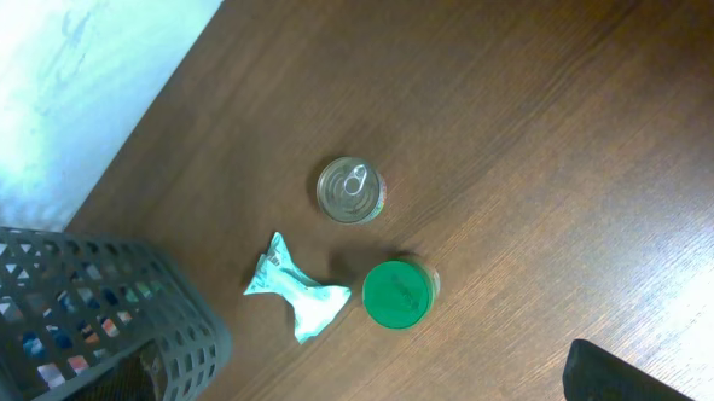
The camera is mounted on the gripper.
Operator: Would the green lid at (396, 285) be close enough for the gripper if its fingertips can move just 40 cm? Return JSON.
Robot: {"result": true}
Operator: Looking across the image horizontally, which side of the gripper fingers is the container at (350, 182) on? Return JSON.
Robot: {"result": "left"}
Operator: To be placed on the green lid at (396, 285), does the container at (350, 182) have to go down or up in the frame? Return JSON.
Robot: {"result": "down"}
